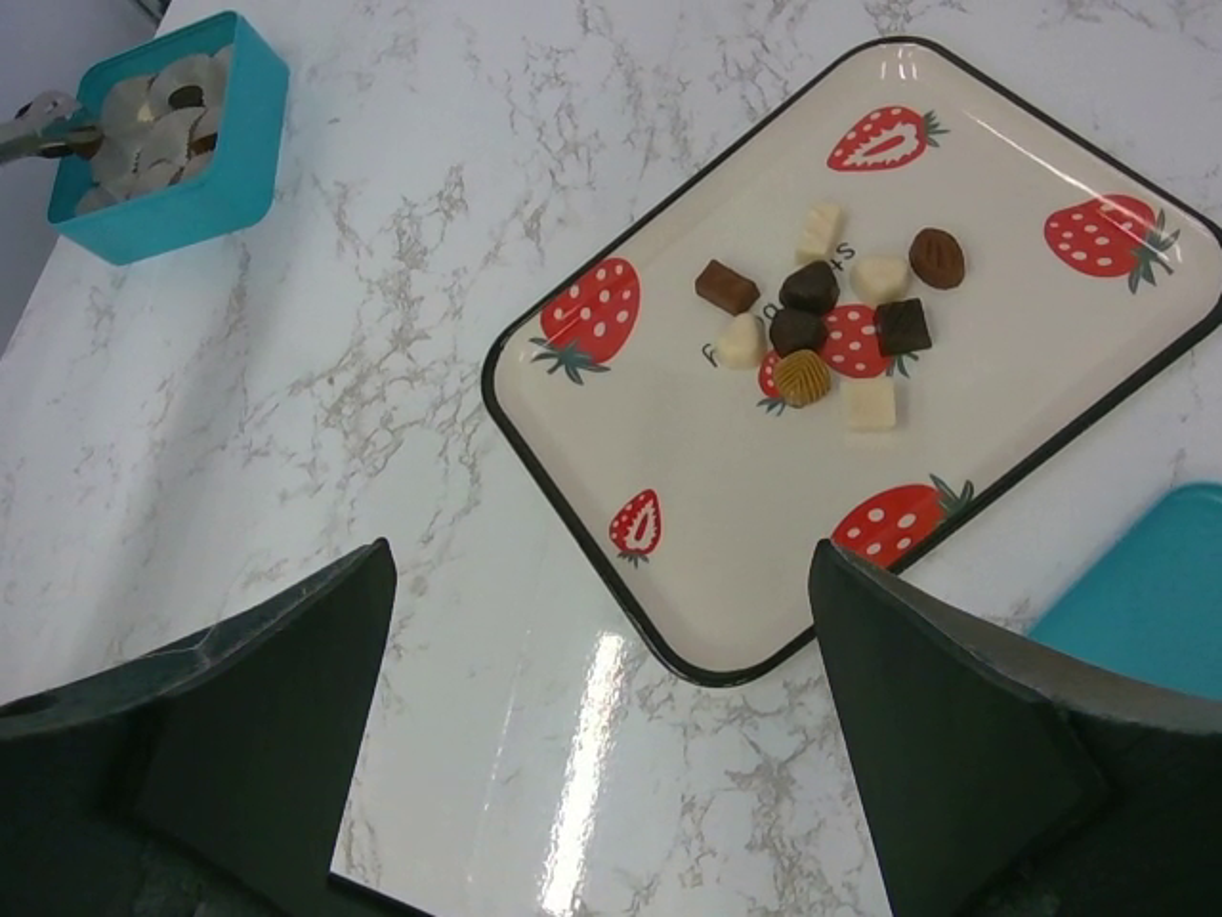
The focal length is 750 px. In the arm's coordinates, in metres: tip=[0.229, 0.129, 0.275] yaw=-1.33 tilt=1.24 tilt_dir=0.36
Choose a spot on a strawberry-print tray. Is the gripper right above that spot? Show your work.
Strawberry-print tray: pixel (697, 488)
Where the gripper would land: (765, 668)
Gap right in the picture ≈ -0.032 m
Gap up in the picture ≈ 0.101 m
Picture right, in the arm's axes = (cos(yaw), sin(yaw)) = (cos(-1.33), sin(-1.33)) = (0.238, -0.971)
Picture up, in the arm's axes = (-sin(yaw), cos(yaw)) = (0.971, 0.238)
Move = gap right * picture right + gap up * picture up = -0.032 * (0.238, -0.971) + 0.101 * (0.971, 0.238) = (0.090, 0.055) m
New position = tip + move = (0.229, 0.129) + (0.090, 0.055) = (0.319, 0.184) m
Distance to move = sqrt(0.090^2 + 0.055^2) = 0.105 m
Lined up (within 0.02 m)? 0.105 >= 0.02, so no
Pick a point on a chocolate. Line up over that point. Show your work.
Chocolate: pixel (718, 285)
Where the gripper would land: (765, 668)
Gap right in the picture ≈ -0.010 m
Gap up in the picture ≈ 0.221 m
Picture right, in the arm's axes = (cos(yaw), sin(yaw)) = (cos(-1.33), sin(-1.33)) = (0.238, -0.971)
Picture up, in the arm's axes = (-sin(yaw), cos(yaw)) = (0.971, 0.238)
Move = gap right * picture right + gap up * picture up = -0.010 * (0.238, -0.971) + 0.221 * (0.971, 0.238) = (0.212, 0.062) m
New position = tip + move = (0.229, 0.129) + (0.212, 0.062) = (0.441, 0.191) m
Distance to move = sqrt(0.212^2 + 0.062^2) = 0.221 m
Lined up before the move (within 0.02 m)? 0.221 >= 0.02, so no
